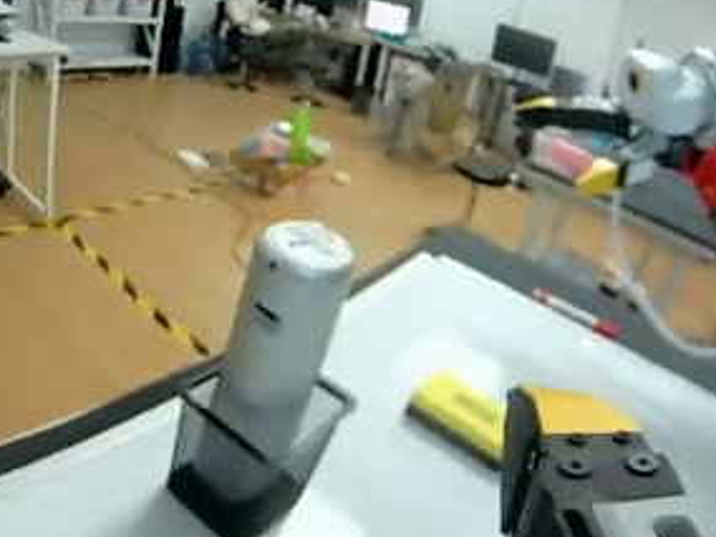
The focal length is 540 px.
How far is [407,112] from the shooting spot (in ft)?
12.236

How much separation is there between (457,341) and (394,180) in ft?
9.675

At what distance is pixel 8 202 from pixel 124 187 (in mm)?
598

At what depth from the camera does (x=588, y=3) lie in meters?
3.945

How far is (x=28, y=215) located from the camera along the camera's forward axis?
1.911 m

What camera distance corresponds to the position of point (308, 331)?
0.246 m

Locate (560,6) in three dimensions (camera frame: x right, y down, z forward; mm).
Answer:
(1934, -2123, 4085)

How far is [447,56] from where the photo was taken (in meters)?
4.645

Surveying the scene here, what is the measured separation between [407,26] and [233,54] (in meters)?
1.796

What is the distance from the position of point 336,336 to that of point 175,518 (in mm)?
260

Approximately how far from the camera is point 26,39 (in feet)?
5.265

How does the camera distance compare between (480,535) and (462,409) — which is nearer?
(480,535)

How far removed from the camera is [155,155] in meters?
2.871

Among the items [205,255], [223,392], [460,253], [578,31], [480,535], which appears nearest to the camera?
[223,392]

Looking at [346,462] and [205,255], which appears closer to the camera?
[346,462]

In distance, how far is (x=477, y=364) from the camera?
1.817ft

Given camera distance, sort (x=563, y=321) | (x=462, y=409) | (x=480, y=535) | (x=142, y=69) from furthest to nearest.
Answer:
(x=142, y=69)
(x=563, y=321)
(x=462, y=409)
(x=480, y=535)

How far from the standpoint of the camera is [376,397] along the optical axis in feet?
1.539

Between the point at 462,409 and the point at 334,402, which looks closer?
the point at 334,402

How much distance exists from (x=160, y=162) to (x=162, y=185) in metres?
0.318

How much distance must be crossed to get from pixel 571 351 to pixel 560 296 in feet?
0.471

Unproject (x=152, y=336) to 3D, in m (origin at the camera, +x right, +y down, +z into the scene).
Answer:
(-0.629, 0.229, 1.585)

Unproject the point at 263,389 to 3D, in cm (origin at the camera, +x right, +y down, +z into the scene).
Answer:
(-4.5, 6.2, 26.4)
